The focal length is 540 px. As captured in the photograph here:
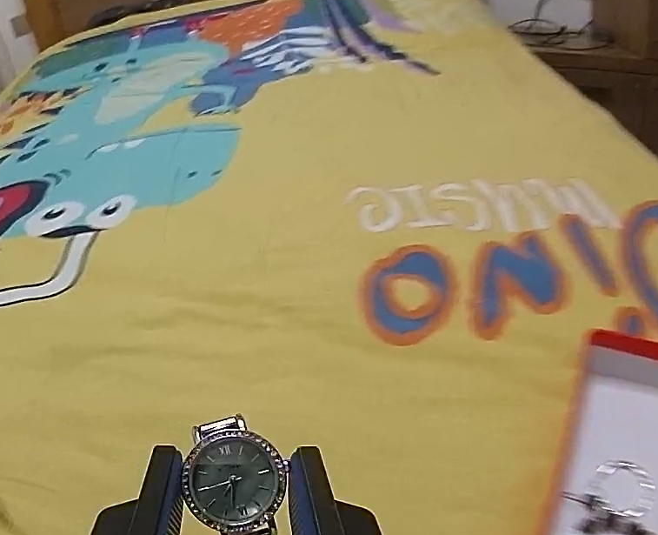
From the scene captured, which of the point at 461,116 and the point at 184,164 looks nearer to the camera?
the point at 184,164

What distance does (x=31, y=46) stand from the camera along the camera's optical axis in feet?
5.671

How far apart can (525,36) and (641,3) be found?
425mm

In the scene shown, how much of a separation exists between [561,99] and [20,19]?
187.7 centimetres

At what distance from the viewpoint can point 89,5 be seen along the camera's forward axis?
5.261 feet

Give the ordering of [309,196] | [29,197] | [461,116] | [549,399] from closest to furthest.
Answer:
[549,399] → [309,196] → [29,197] → [461,116]

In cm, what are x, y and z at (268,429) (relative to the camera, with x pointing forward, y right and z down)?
(34.4, -3.9, 10.7)

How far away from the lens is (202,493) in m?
0.104

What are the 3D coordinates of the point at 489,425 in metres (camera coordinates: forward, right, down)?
(0.332, 0.108, 0.100)

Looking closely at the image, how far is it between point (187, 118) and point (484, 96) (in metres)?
0.504

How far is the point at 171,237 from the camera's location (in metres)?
0.549

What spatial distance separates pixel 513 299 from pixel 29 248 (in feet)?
1.756

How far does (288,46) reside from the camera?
47.42 inches

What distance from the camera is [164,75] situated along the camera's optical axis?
1137 mm

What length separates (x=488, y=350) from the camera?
15.04 inches

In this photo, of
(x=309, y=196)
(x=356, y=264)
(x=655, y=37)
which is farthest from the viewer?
(x=655, y=37)

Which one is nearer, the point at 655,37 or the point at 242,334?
the point at 242,334

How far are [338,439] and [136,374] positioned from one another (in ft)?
0.562

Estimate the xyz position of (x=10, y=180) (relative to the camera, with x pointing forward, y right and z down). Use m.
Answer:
(0.777, -0.521, -0.159)

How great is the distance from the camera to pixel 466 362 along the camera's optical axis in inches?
14.82

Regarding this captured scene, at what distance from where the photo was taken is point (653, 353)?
12.72 inches

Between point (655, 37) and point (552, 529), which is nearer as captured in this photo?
point (552, 529)

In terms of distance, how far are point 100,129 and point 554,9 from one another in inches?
63.69
